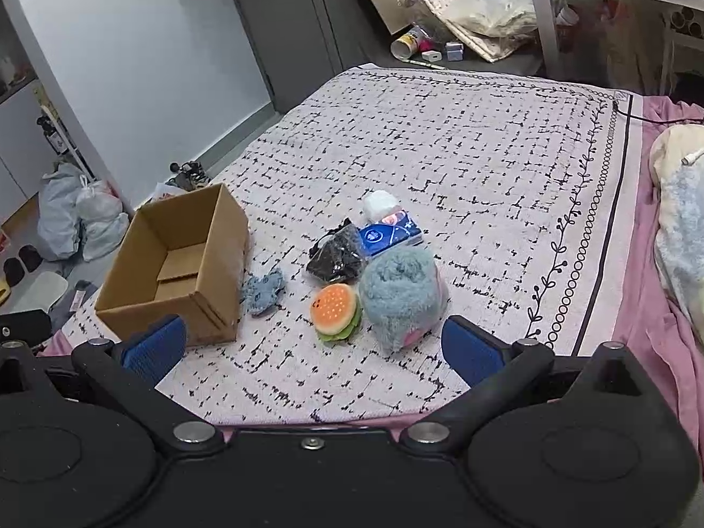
**Question:** Compared to 4 cm, is the rolled light-blue fluffy towel wider? Format: JSON
**Answer:** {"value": true}

**Question:** Give an estimate of the distance between the burger plush at column 336, row 311 and the small blue plush at column 264, row 291. Measure in cm. A rough figure will do. Format: JSON
**Answer:** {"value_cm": 12}

**Question:** What distance is the small blue plush at column 264, row 291 from the camera at? Measure in cm. A rough figure will do. Format: JSON
**Answer:** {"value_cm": 46}

**Question:** Measure the straight-line distance from the blue tissue pack at column 390, row 236 to the rolled light-blue fluffy towel at column 403, row 296. Measure in cm. A rough figure will do. Format: JSON
**Answer:** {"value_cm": 13}

**Question:** how far is the white roll at column 380, row 206 from the black bag at column 337, row 259 in real life
Measure in cm. A rough figure will do. Format: JSON
**Answer:** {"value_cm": 10}

